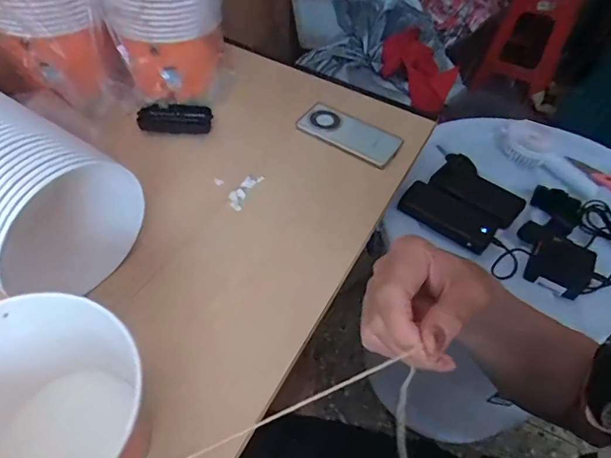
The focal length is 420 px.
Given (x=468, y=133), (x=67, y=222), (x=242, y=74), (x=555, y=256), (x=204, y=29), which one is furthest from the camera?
(x=468, y=133)

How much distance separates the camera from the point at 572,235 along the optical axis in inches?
29.39

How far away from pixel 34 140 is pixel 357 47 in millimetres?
1065

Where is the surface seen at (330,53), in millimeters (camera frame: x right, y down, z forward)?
(76, -537, 1292)

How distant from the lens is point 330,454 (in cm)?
51.6

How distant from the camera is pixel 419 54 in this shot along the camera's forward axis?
4.071ft

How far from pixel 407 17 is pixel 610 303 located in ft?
2.971

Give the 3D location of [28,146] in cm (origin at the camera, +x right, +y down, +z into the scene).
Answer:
(-27.7, -8.3, 41.4)

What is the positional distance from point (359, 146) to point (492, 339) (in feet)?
1.253

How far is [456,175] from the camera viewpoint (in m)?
0.784

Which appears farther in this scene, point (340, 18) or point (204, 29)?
point (340, 18)

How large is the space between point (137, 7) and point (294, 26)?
938mm

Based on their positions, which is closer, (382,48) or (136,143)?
(136,143)

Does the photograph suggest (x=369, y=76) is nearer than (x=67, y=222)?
No

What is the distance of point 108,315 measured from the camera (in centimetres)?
32.2

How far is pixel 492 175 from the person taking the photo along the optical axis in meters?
0.880

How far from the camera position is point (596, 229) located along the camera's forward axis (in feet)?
2.430

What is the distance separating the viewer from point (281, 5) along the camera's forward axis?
1.329 m

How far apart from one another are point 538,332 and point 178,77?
22.54 inches

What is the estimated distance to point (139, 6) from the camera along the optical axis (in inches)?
20.98

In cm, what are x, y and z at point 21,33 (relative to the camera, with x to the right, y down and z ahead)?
(-37.5, -25.8, 54.6)

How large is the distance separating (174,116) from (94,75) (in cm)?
12.4

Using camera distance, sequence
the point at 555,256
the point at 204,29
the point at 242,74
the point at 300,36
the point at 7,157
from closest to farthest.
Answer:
the point at 7,157 → the point at 204,29 → the point at 555,256 → the point at 242,74 → the point at 300,36
